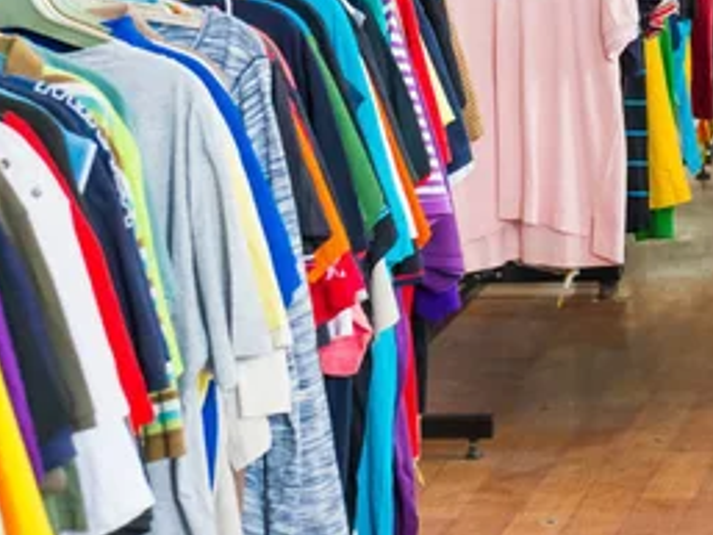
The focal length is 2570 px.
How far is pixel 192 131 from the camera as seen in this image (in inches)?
129

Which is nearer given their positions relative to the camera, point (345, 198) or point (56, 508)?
point (56, 508)

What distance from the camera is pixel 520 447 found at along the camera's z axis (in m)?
6.04

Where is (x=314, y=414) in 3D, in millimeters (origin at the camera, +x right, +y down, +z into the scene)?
(-59, 211, 3718)

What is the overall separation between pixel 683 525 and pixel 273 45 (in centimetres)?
214

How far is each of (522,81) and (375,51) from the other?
1.59 metres

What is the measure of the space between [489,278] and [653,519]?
0.86 meters

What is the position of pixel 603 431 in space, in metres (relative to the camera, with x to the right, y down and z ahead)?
(0.59, 0.39, 6.11)

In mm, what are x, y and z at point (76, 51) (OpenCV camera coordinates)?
(-369, -286, 3416)

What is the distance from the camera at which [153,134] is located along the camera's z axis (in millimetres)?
3286

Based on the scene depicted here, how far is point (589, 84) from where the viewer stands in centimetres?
560

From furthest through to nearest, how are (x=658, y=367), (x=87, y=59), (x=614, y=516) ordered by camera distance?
(x=658, y=367)
(x=614, y=516)
(x=87, y=59)

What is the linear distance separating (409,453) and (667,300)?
9.60 feet

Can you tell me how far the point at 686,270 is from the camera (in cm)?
742

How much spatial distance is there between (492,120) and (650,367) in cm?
117

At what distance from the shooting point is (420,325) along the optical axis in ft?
16.4

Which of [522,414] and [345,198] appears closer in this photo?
[345,198]

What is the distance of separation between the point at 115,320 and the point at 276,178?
0.61 metres

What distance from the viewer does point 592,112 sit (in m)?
5.64

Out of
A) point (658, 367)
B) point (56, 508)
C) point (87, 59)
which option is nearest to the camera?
point (56, 508)

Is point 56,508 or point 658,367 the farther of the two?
point 658,367

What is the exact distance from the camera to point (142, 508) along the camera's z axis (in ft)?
9.57

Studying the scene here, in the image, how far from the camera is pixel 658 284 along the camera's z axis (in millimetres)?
7299
